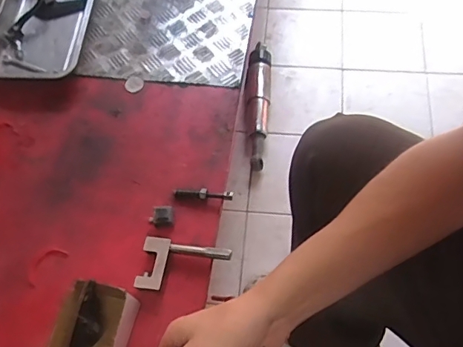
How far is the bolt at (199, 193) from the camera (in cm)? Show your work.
Edges: (173, 193), (233, 194)
Real size across the view ≈ 10.5 cm
Apparent size = √((233 - 173)² + (194 - 193)²) = 60 px
Focal length ≈ 470 px
Distance from the camera = focal length · real size / apparent size = 470 · 10.5 / 60 = 82.2 cm
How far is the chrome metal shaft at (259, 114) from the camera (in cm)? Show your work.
Edges: (260, 42), (254, 171)
Real size across the view ≈ 30.7 cm
Apparent size = √((260 - 254)² + (171 - 42)²) = 129 px
Distance from the camera = focal length · real size / apparent size = 470 · 30.7 / 129 = 111.9 cm
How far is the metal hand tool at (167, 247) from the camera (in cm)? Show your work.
Edges: (143, 243), (230, 258)
Real size across the view ≈ 14.3 cm
Apparent size = √((230 - 143)² + (258 - 243)²) = 88 px
Distance from the camera = focal length · real size / apparent size = 470 · 14.3 / 88 = 76.4 cm
